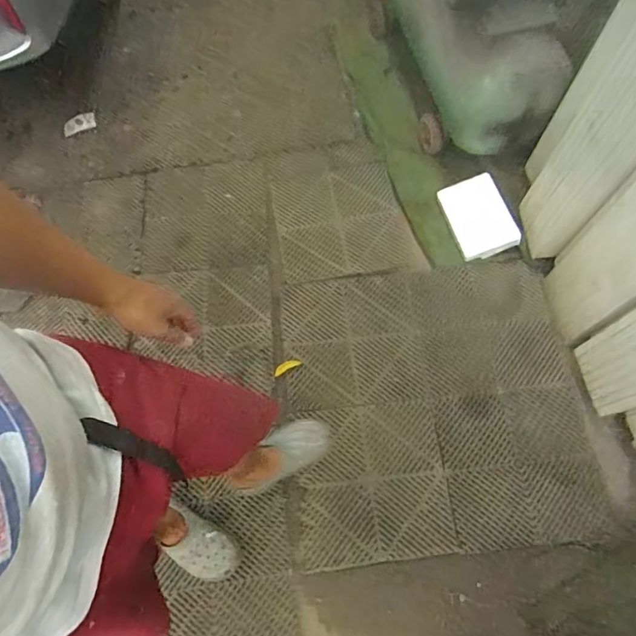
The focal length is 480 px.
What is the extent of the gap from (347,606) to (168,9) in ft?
7.518

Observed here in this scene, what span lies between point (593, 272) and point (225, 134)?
1.303 metres

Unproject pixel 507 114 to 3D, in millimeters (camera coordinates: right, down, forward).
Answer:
(535, -574, 1361)

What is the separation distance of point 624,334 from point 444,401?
47.3cm

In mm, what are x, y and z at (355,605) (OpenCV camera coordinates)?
(95, 719, 1209)

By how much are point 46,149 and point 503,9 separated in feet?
5.099

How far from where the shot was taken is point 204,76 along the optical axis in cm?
185.7

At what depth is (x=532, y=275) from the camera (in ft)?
4.868

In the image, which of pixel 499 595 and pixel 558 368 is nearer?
pixel 499 595

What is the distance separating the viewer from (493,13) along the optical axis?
51.41 inches

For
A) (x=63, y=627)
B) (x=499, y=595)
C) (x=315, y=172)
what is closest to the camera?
(x=63, y=627)

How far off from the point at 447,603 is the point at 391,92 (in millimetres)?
1634

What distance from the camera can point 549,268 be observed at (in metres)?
1.440

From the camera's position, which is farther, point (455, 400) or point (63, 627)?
point (455, 400)

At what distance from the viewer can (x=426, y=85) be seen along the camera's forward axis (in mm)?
1643

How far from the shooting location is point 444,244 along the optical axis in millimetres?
1547

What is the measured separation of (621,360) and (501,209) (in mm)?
564

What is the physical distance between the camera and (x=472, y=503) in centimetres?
127.6

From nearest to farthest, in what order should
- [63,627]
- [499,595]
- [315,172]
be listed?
[63,627] < [499,595] < [315,172]

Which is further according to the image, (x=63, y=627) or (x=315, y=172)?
(x=315, y=172)

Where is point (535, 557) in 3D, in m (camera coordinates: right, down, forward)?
(0.550, 0.605, 1.221)

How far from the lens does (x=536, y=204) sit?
139.3 cm

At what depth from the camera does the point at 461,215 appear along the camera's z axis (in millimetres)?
1517
